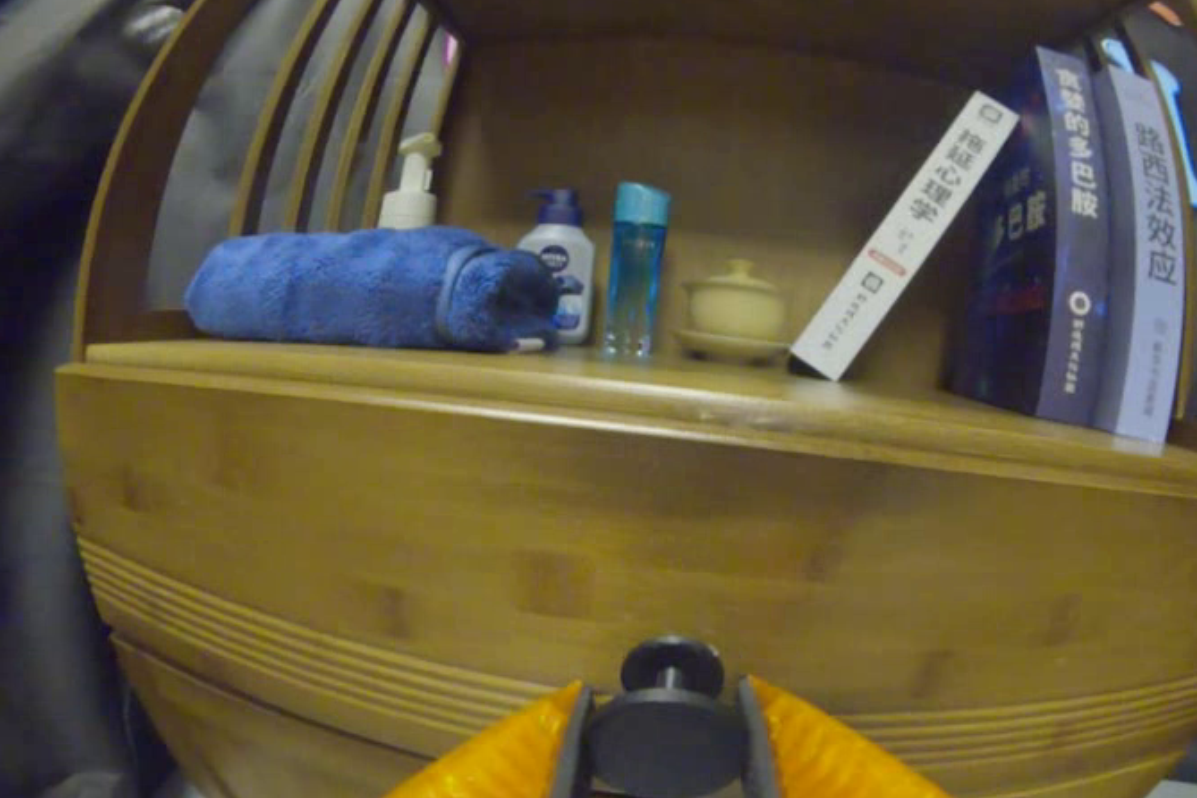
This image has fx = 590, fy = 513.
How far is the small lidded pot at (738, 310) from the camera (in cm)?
40.7
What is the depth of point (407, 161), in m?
0.373
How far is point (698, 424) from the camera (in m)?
0.144
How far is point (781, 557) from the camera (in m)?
0.142
